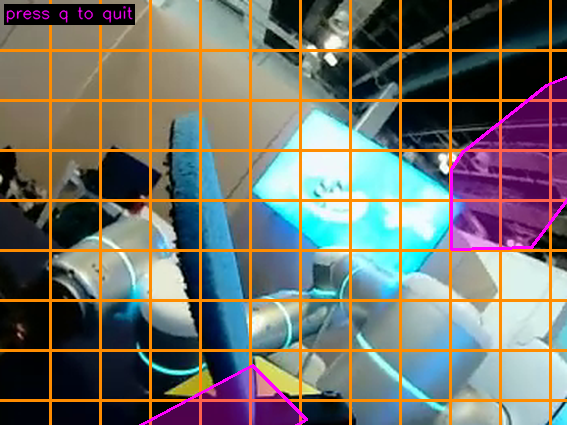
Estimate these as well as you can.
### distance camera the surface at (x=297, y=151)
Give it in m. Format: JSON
{"value_m": 1.95}

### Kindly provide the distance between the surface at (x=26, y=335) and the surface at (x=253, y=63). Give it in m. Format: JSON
{"value_m": 2.27}

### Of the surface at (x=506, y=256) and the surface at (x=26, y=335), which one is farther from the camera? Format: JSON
{"value": "surface at (x=506, y=256)"}

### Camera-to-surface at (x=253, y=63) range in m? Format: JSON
{"value_m": 2.18}

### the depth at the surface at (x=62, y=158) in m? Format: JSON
{"value_m": 2.20}

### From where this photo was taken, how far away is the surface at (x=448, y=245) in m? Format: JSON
{"value_m": 2.14}

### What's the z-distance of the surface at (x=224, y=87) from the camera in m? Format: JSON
{"value_m": 2.19}

